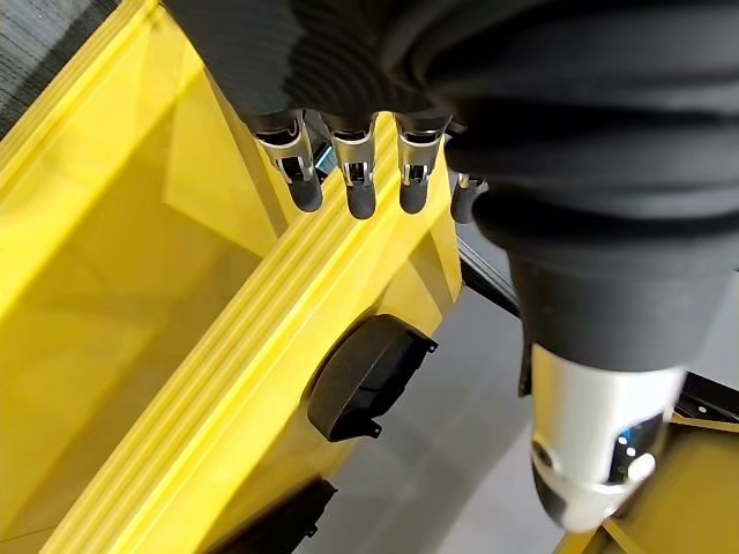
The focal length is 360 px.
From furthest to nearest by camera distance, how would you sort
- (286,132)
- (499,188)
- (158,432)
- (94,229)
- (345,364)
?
(94,229) > (345,364) > (158,432) > (286,132) > (499,188)

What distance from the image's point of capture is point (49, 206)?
37.5 centimetres

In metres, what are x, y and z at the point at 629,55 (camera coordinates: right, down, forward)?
(0.028, -0.027, 0.040)

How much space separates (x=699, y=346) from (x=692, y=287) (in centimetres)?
1.3

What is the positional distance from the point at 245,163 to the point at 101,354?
336 mm

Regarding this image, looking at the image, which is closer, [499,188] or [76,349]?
[499,188]

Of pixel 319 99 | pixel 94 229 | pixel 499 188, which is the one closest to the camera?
pixel 499 188

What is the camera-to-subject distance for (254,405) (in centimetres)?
26.0

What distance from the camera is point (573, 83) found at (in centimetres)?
4.4

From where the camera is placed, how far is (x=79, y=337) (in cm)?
46.3

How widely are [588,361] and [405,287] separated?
0.33 meters

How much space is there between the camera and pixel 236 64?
85 millimetres

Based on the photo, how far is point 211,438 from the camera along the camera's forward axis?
239 mm

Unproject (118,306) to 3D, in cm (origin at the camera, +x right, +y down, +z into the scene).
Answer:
(-34.8, 1.2, 48.8)

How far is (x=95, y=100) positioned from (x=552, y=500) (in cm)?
49.2

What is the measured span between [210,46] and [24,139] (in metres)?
0.39

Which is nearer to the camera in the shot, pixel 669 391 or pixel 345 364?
pixel 669 391

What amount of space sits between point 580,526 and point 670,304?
0.06 meters

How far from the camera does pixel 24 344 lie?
41.6 centimetres

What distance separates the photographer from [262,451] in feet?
1.05

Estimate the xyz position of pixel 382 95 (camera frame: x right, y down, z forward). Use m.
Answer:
(0.001, -0.050, 0.090)

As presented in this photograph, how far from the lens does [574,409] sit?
0.213ft

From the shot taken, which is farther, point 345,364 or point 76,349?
point 76,349
